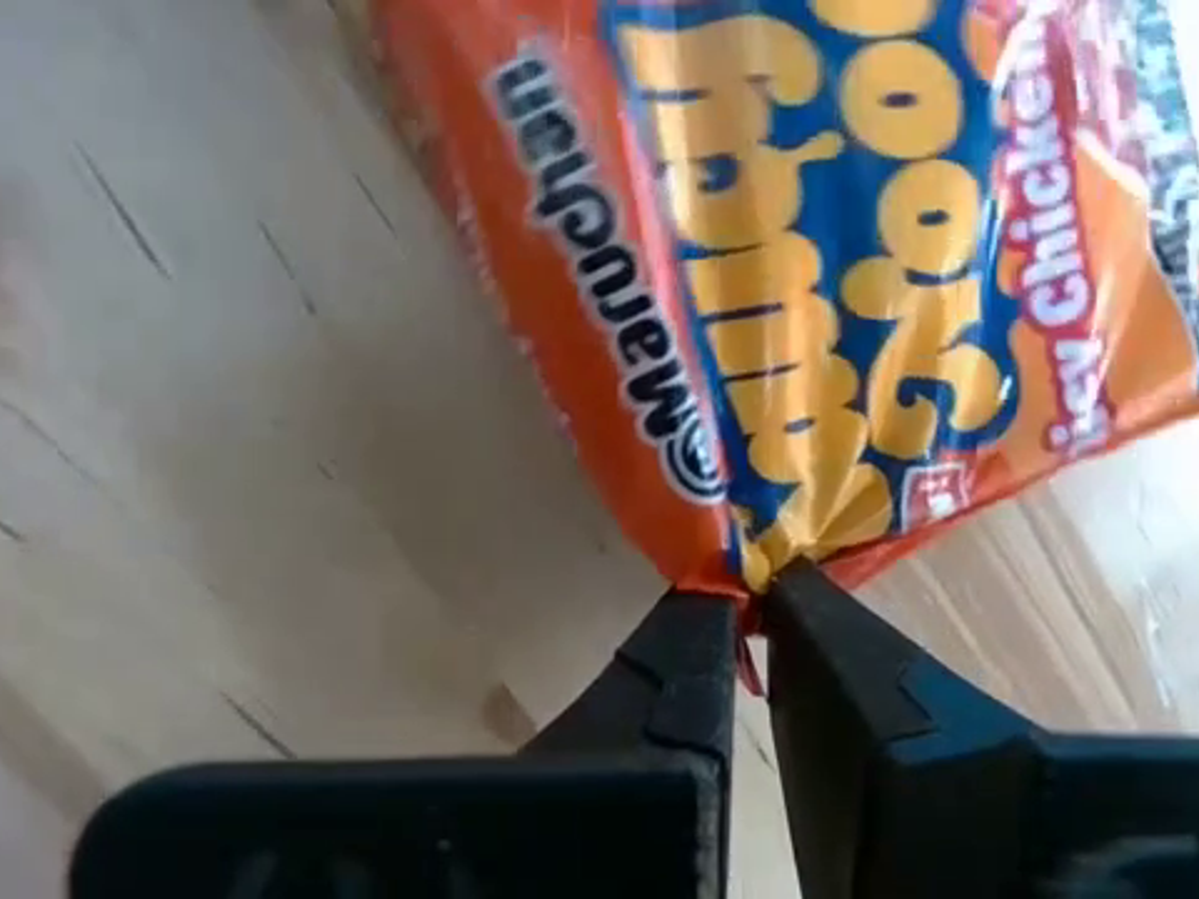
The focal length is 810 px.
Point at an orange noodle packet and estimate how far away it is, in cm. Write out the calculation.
Pixel: (860, 325)
Edge pixels: (509, 323), (1191, 117)
Size in pixels = √((1191 − 509)² + (323 − 117)²) = 712 px
True size ≈ 9.3 cm
Distance from the camera = focal length × true size ÷ size in pixels = 810 × 9.3 ÷ 712 = 10.6 cm
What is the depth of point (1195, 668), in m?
0.164
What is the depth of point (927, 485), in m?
0.105
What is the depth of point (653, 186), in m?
0.092
